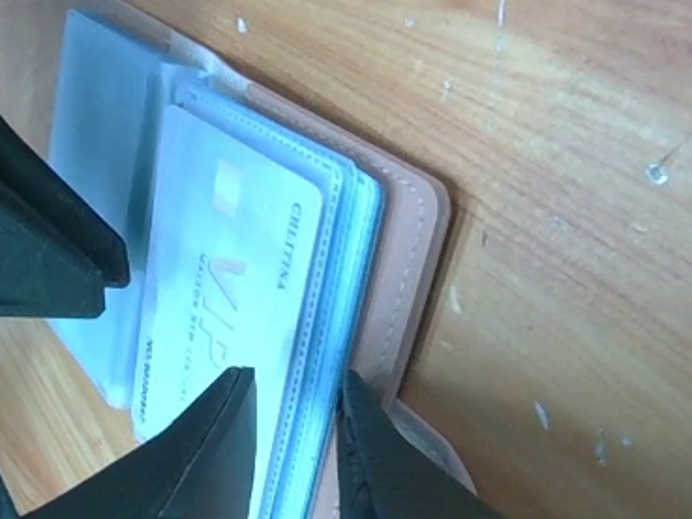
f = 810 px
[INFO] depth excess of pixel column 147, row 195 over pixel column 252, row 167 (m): 0.04
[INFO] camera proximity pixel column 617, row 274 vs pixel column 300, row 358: pixel column 617, row 274
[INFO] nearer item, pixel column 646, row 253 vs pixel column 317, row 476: pixel column 646, row 253
